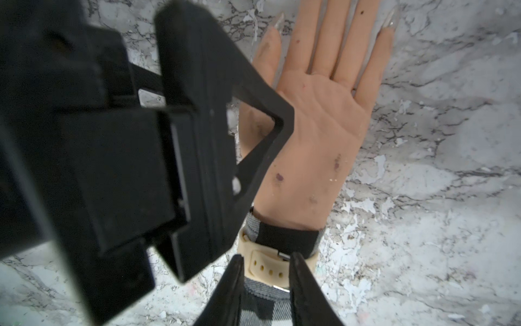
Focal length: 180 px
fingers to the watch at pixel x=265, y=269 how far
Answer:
1.3 cm
